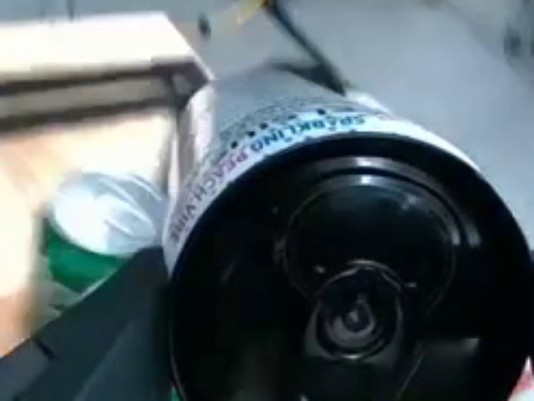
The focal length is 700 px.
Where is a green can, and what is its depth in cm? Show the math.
Location: (104, 210)
Endpoints: (39, 263), (148, 183)
Apparent size = sqrt((148 - 39)^2 + (263 - 183)^2) = 135 px
Actual size: about 6.6 cm
Depth = focal length * actual size / apparent size = 700 * 6.6 / 135 = 34.2 cm
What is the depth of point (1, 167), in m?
0.72
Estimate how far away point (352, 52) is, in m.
2.94
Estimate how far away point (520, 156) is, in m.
2.79
